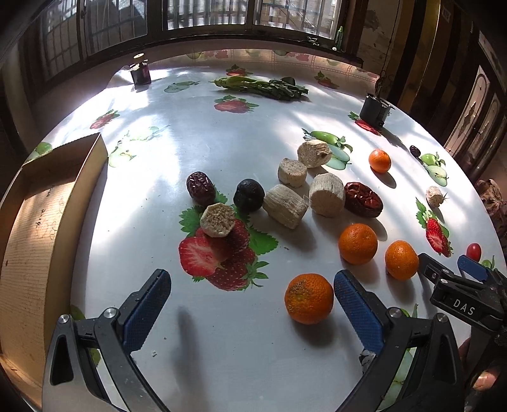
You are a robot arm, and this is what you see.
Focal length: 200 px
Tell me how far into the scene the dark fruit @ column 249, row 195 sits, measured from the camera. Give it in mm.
151 mm
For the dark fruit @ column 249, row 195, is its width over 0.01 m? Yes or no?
yes
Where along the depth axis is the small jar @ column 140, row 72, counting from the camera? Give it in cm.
38.4 cm
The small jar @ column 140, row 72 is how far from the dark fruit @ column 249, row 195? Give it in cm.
56.3 cm
